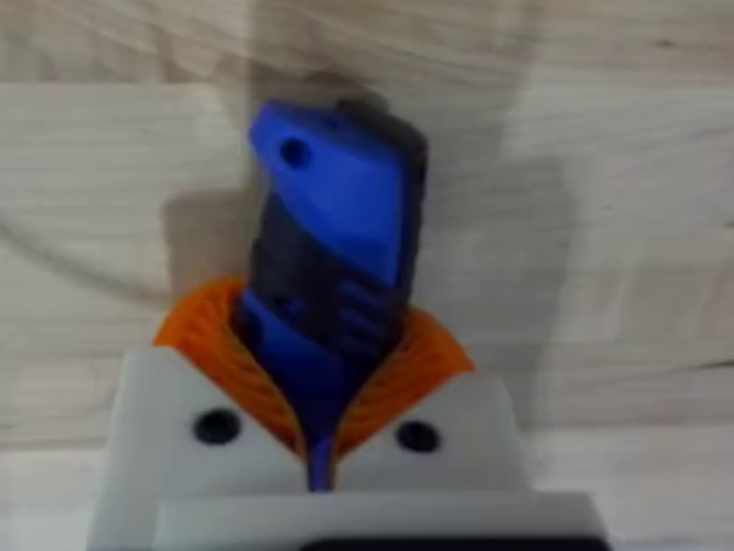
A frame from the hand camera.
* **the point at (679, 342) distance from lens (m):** 0.243
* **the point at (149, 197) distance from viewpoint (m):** 0.174
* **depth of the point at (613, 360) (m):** 0.242
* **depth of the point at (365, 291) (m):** 0.174
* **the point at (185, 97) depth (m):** 0.160
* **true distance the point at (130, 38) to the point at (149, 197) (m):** 0.044
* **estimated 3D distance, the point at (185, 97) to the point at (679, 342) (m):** 0.194
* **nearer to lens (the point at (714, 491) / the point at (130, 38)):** point at (130, 38)
